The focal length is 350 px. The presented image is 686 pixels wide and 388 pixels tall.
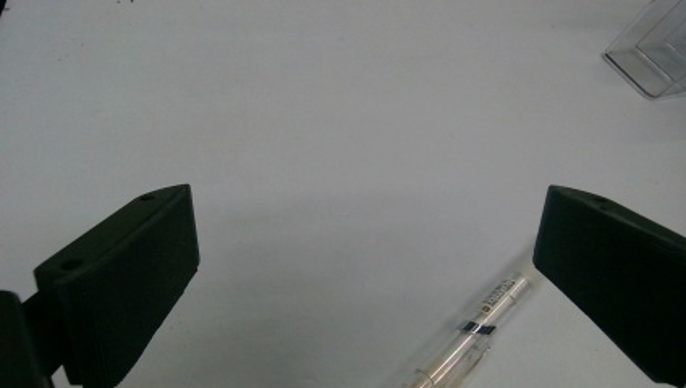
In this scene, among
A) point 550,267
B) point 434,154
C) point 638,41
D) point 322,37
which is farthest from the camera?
point 638,41

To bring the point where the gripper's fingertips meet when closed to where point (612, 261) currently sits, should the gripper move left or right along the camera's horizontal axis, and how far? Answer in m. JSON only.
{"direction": "right", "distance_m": 0.047}

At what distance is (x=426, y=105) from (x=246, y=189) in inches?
5.11

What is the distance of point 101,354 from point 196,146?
13.4 centimetres

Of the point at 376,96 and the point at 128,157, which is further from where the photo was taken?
the point at 376,96

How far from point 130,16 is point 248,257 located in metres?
0.181

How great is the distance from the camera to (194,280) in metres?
0.143

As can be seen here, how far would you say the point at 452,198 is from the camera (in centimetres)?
19.2

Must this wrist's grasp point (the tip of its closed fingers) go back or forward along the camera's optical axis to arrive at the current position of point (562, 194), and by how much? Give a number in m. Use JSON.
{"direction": "back", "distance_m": 0.026}

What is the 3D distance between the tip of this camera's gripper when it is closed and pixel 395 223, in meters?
0.066

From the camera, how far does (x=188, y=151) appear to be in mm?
175

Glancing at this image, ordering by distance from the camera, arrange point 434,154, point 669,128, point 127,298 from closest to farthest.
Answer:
point 127,298
point 434,154
point 669,128

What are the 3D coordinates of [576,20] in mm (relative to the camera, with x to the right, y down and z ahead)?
(231, -170, 341)

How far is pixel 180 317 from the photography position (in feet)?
0.442

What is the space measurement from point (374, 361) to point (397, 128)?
0.131m

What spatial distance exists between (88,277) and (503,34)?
33.8cm

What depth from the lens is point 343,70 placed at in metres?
0.232

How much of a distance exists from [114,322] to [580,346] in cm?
18.6

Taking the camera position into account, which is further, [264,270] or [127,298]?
[264,270]

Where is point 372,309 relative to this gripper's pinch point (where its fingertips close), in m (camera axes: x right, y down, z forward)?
(0.003, 0.043, 0.038)

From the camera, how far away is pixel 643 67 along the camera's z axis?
12.32 inches

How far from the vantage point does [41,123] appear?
167 mm

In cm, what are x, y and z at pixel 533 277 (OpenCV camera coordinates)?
(9.6, 4.2, 17.4)

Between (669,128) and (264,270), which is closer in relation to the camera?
(264,270)

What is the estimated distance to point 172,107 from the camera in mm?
187

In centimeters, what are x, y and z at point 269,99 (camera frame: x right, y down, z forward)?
(-4.2, -5.5, 20.5)

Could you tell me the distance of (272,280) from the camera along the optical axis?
149 mm
